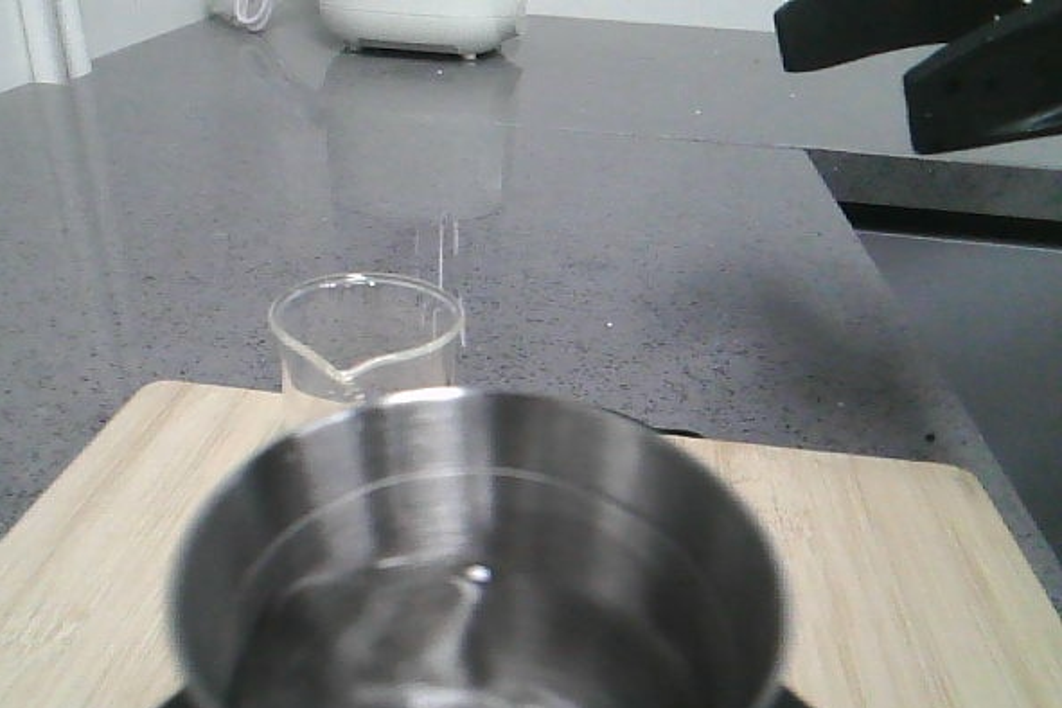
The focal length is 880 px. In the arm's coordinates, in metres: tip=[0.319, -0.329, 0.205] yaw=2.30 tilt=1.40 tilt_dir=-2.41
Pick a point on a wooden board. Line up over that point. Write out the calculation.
Wooden board: at (928, 633)
Spot straight below the gripper: (484, 646)
Gap right in the image: about 0.113 m
Gap up in the image: about 0.079 m
Image right, in the arm's axes = (cos(yaw), sin(yaw)) = (cos(2.30), sin(2.30)) = (-0.666, 0.746)
Image up, in the arm's axes = (-sin(yaw), cos(yaw)) = (-0.746, -0.666)
Move = gap right * image right + gap up * image up = 0.113 * (-0.666, 0.746) + 0.079 * (-0.746, -0.666) = (-0.134, 0.032) m
Target = tip + move = (0.319, -0.329) + (-0.134, 0.032) = (0.185, -0.297) m
Length of the move = sqrt((-0.134)^2 + 0.032^2) = 0.138 m
Lined up already (within 0.02 m)? 0.138 >= 0.02, so no
